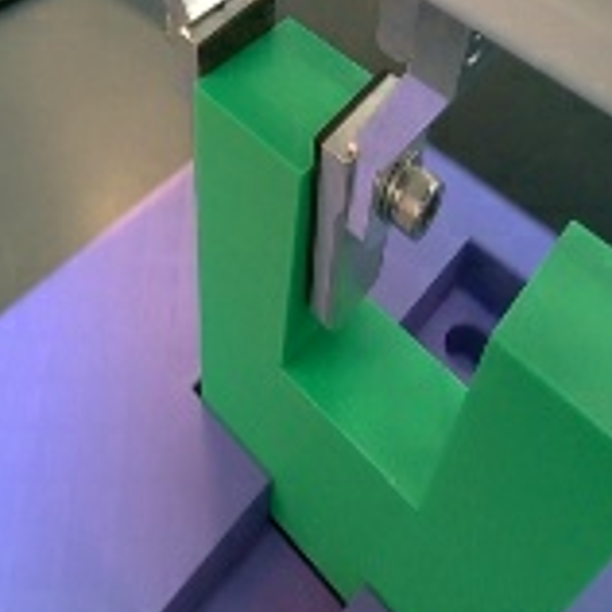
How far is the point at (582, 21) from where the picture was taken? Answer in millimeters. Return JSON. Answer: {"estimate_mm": 70}
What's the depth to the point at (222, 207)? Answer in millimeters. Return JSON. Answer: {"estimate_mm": 137}
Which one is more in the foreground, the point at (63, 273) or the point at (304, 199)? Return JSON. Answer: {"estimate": "point at (304, 199)"}
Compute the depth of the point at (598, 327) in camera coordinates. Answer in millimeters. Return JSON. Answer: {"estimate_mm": 105}
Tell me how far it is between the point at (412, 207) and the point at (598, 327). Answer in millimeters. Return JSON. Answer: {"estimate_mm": 35}
